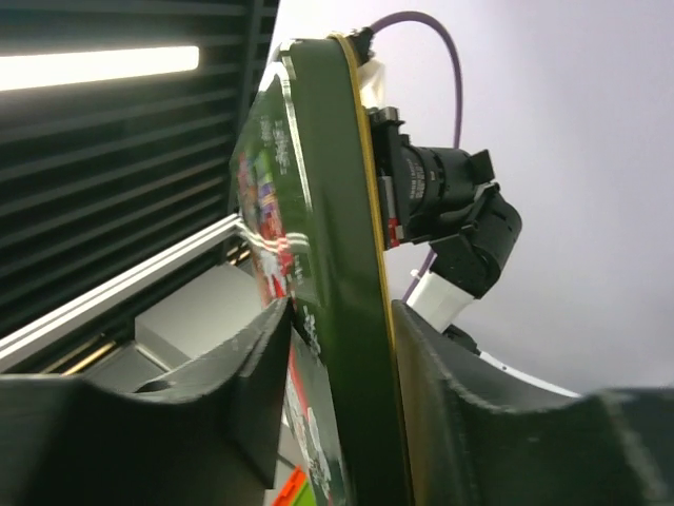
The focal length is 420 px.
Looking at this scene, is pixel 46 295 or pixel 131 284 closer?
pixel 131 284

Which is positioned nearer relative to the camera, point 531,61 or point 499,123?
point 531,61

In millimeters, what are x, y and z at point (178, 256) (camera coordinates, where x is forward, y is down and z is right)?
(852, -6, -344)

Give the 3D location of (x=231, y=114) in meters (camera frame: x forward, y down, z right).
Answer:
(2.761, -0.969, -0.764)

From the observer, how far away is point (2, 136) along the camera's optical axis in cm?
173.4

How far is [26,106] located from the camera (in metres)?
1.740

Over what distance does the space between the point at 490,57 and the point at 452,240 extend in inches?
15.93

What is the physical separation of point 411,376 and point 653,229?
69.4cm

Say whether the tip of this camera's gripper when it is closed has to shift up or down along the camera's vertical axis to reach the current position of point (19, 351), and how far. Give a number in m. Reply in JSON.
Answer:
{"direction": "down", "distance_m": 0.121}

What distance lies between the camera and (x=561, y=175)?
2.112 feet

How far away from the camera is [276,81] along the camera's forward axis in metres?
0.127

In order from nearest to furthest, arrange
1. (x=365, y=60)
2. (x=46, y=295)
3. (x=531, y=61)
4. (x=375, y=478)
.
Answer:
1. (x=375, y=478)
2. (x=365, y=60)
3. (x=531, y=61)
4. (x=46, y=295)

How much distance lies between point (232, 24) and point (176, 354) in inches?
87.77

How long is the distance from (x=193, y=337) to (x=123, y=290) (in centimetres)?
250.5

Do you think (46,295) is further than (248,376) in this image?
Yes

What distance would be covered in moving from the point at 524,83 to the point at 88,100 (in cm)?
205.1

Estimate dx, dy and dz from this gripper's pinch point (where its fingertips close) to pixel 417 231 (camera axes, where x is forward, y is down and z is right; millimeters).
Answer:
(239, -44, 69)

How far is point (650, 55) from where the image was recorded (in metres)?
0.528

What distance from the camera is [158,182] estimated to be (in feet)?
8.600

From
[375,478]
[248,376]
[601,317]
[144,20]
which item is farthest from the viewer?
[144,20]

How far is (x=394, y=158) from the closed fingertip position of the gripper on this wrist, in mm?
161

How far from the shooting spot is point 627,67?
1.786 feet

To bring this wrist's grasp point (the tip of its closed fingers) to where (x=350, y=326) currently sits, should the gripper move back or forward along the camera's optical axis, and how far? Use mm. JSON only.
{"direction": "back", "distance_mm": 23}

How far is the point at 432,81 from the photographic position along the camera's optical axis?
26.32 inches

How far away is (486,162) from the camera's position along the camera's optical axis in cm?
36.3

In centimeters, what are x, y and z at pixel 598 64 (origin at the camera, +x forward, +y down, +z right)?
(55.7, -26.5, 34.5)

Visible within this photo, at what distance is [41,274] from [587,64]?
2708mm
